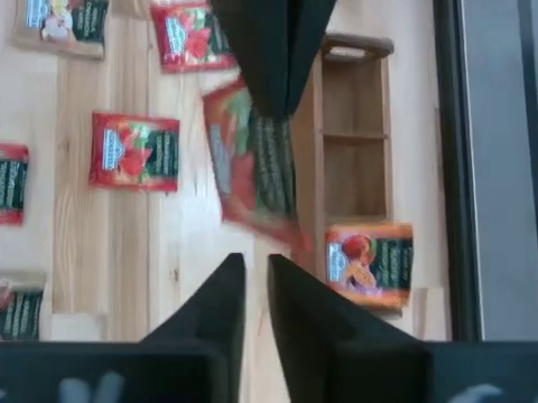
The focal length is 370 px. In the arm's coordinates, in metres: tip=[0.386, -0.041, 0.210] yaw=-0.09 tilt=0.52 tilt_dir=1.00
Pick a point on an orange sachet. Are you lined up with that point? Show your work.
Orange sachet: pixel (371, 263)
Spot straight below the gripper: (170, 247)
Offset right in the picture ≈ 0.161 m
Offset up in the picture ≈ -0.013 m
Picture right, in the arm's axes = (cos(yaw), sin(yaw)) = (cos(-0.09), sin(-0.09)) = (0.996, -0.090)
Picture up, in the arm's axes = (-sin(yaw), cos(yaw)) = (0.090, 0.996)
Move = offset right · picture right + offset up · picture up = 0.161 · (0.996, -0.090) + (-0.013) · (0.090, 0.996) = (0.159, -0.027) m
Goal = tip + move = (0.386, -0.041) + (0.159, -0.027) = (0.545, -0.068) m
Distance to move = √(0.159² + (-0.027)²) = 0.161 m
Lined up (within 0.02 m)? 0.161 ≥ 0.02, so no
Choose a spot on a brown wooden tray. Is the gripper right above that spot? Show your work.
Brown wooden tray: pixel (354, 146)
Spot straight below the gripper: (170, 247)
Offset right in the picture ≈ 0.181 m
Offset up in the picture ≈ 0.101 m
Picture right, in the arm's axes = (cos(yaw), sin(yaw)) = (cos(-0.09), sin(-0.09)) = (0.996, -0.090)
Picture up, in the arm's axes = (-sin(yaw), cos(yaw)) = (0.090, 0.996)
Move = offset right · picture right + offset up · picture up = 0.181 · (0.996, -0.090) + 0.101 · (0.090, 0.996) = (0.189, 0.084) m
Goal = tip + move = (0.386, -0.041) + (0.189, 0.084) = (0.575, 0.043) m
Distance to move = √(0.189² + 0.084²) = 0.207 m
Lined up (within 0.02 m)? 0.207 ≥ 0.02, so no
